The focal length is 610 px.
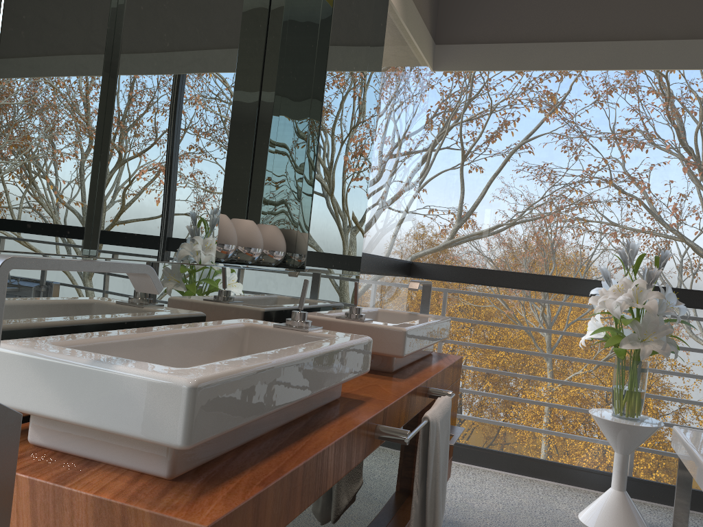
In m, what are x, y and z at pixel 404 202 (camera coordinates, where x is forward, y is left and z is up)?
(5.03, -0.43, 0.45)

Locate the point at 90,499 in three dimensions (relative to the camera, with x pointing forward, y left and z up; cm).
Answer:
(74, 32, -29)

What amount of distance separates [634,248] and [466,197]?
3.04 metres

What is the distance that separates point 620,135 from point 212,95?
42.3ft

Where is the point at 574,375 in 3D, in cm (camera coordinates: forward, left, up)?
(3303, -1209, -642)

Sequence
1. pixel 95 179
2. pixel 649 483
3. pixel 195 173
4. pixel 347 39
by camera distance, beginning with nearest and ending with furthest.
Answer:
pixel 95 179 < pixel 195 173 < pixel 347 39 < pixel 649 483

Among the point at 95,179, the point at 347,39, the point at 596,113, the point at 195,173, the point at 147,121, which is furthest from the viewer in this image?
the point at 596,113

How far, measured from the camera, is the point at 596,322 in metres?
2.76

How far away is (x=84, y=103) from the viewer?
1062 millimetres

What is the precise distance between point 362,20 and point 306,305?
1.08 m

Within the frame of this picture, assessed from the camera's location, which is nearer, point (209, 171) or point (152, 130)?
point (152, 130)

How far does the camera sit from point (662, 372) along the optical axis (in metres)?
5.77

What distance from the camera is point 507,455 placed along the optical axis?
3.29 m

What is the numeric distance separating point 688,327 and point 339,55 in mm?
15783

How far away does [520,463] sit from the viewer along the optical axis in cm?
327

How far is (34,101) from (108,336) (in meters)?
0.40

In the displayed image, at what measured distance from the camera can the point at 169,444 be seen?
0.75 meters

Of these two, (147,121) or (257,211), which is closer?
(147,121)

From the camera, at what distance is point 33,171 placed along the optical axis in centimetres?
98

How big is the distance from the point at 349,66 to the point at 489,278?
1.62 metres

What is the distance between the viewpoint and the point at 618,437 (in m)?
2.63

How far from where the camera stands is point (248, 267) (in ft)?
5.55

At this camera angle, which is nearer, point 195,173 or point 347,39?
point 195,173
